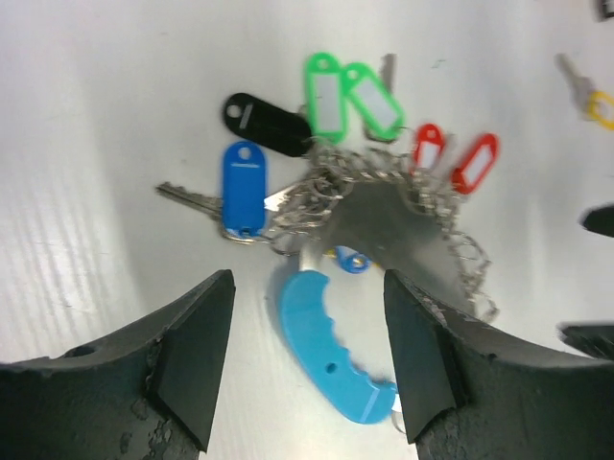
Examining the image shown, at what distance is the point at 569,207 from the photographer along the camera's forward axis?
29.7 cm

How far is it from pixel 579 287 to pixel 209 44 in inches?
13.16

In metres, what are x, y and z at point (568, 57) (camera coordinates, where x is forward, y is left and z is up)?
(0.281, -0.194, 0.130)

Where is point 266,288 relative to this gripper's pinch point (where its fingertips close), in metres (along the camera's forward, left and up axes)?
(0.048, 0.022, -0.012)

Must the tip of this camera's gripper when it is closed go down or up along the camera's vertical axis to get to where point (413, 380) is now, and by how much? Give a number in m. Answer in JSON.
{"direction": "down", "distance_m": 0.024}

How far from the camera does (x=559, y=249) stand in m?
0.30

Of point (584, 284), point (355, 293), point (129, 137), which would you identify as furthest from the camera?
point (584, 284)

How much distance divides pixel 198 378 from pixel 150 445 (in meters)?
0.03

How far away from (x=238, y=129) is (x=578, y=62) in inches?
10.82

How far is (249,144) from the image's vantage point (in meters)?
0.19

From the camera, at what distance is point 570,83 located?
0.934ft

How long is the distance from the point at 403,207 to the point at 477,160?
0.226 ft

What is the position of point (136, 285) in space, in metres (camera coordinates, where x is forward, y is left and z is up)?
(0.172, 0.082, -0.026)

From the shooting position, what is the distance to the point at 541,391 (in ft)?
0.15

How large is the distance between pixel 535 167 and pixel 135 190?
0.27 meters

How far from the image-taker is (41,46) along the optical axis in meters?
0.15

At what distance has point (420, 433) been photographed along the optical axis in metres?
0.10

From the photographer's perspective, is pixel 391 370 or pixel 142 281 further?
pixel 391 370

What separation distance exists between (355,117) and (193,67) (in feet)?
0.29

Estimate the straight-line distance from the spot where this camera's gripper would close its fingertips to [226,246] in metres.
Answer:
0.06

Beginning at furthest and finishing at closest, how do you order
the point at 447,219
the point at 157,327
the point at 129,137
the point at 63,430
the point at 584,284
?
1. the point at 584,284
2. the point at 447,219
3. the point at 129,137
4. the point at 157,327
5. the point at 63,430

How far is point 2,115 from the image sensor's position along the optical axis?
0.15 metres

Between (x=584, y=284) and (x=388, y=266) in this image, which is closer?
(x=388, y=266)

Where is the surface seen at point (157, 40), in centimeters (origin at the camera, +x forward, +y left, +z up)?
(16.8, 7.0, 8.5)

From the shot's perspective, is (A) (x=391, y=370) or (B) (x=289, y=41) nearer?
(B) (x=289, y=41)

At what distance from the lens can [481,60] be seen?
24.6 cm

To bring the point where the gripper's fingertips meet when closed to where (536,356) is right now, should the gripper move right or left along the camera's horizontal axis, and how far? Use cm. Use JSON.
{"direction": "right", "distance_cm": 4.3}
